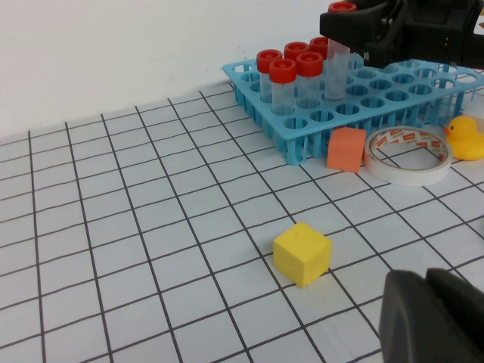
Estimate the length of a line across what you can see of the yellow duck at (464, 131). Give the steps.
Real size ≈ 4.8 cm
Edge pixels: (464, 116), (464, 159)
Apparent size = 159 - 116 = 43 px
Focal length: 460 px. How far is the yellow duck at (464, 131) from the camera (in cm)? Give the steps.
Distance from the camera = focal length · real size / apparent size = 460 · 4.8 / 43 = 51.3 cm
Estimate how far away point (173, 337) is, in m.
0.356
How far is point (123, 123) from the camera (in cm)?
62.7
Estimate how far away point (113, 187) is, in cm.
51.3
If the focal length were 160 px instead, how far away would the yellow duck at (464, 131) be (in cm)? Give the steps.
Distance from the camera = focal length · real size / apparent size = 160 · 4.8 / 43 = 17.9 cm
